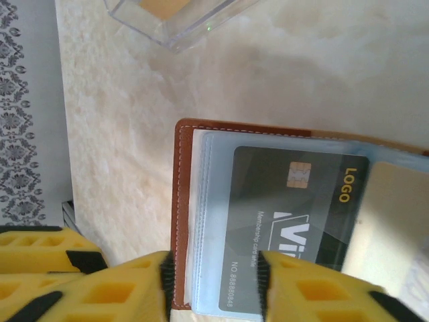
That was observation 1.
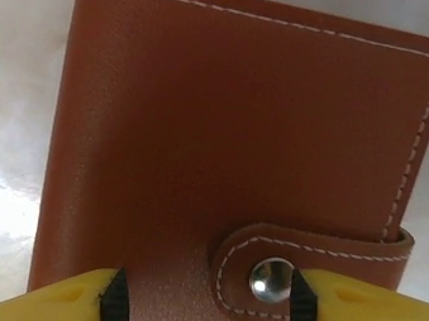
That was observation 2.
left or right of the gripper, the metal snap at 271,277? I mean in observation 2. Right
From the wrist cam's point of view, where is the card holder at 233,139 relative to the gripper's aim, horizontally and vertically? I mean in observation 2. 0 in right / 1 in up
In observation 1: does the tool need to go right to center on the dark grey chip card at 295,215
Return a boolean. True
